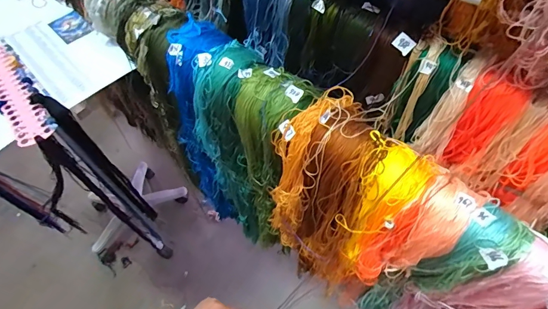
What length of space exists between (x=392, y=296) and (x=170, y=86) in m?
0.553

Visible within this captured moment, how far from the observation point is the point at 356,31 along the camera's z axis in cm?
53.3

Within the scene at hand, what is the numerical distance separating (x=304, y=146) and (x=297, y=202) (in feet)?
0.385

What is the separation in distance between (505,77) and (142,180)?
1.382 meters

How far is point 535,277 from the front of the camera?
358mm

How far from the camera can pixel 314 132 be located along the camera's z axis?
1.508 feet

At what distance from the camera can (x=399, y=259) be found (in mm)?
498

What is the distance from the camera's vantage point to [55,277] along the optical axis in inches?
59.83

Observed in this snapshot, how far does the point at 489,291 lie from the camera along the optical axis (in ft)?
1.385

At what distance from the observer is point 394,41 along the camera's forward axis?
0.501 metres

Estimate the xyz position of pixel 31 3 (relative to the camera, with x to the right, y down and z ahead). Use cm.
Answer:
(-54.4, -33.9, 80.6)

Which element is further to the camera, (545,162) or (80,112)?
(80,112)

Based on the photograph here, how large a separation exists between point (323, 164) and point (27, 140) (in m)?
0.478

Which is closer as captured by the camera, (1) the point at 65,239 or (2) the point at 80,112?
(1) the point at 65,239

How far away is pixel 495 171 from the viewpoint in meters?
0.503

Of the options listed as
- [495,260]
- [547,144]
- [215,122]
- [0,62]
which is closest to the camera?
[495,260]

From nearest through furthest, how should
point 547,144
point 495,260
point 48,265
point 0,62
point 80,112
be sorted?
point 495,260 < point 547,144 < point 0,62 < point 48,265 < point 80,112

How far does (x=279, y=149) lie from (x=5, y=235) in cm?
148.4

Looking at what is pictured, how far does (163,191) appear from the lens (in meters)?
1.471

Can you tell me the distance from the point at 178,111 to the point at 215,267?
33.97 inches

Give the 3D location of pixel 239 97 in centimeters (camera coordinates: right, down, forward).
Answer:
(-5.0, -8.2, 51.5)

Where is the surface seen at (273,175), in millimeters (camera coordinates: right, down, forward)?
(0, 33, 570)

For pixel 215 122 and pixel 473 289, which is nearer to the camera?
pixel 473 289
